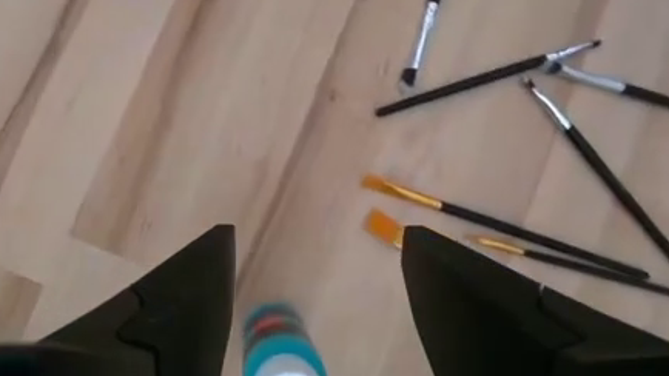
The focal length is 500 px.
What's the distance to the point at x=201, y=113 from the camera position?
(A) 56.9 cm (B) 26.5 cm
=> B
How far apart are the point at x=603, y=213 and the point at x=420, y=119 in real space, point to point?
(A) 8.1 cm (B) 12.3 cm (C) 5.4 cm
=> B
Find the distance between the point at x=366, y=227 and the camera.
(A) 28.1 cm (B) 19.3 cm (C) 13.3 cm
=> A
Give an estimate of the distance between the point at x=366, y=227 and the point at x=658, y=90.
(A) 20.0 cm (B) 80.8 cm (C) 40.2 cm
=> A
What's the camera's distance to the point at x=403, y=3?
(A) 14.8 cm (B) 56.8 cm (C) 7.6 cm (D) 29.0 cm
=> D
